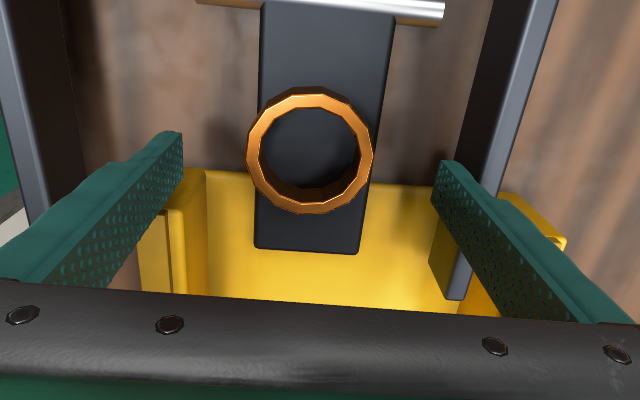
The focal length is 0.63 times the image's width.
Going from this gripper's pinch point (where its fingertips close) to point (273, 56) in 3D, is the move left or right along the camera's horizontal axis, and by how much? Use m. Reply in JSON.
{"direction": "left", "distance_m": 0.020}

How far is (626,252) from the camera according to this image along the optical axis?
290mm

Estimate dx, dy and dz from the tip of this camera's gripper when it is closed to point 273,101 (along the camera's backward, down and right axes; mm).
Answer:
(0, -34, -20)

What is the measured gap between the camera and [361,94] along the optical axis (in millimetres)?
221

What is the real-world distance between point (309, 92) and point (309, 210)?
0.065 metres

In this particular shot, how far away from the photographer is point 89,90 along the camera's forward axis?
0.758ft

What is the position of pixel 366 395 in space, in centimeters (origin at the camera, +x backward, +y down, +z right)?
(-6.2, 3.0, 0.7)

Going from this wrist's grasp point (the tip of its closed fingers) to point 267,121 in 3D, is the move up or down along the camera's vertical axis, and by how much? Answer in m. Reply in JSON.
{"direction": "up", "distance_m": 0.024}

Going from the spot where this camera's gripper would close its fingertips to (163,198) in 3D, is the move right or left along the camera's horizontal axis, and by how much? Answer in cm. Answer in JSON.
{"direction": "left", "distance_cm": 6.3}

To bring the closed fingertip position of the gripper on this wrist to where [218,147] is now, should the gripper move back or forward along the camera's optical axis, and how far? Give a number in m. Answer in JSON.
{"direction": "forward", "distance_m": 0.040}

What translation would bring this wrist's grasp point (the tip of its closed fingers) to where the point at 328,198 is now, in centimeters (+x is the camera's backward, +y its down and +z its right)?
(-1.9, 1.5, 0.9)

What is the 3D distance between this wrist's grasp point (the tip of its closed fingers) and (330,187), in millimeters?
33

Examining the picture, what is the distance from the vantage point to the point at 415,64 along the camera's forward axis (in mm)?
229

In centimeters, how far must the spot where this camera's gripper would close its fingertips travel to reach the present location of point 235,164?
6.7

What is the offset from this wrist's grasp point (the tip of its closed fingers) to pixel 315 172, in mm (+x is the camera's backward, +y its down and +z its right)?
(-33, 0, 1)

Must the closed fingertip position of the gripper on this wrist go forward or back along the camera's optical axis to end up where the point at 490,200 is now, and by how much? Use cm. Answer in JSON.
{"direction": "back", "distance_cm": 4.3}

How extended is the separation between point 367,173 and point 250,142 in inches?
2.53

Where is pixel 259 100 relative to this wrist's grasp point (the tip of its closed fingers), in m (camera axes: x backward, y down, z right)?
(-0.015, -0.038, -0.029)

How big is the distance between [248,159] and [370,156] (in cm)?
6.5

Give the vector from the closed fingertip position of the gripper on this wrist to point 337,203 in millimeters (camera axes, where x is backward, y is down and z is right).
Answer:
(-20, 18, 14)
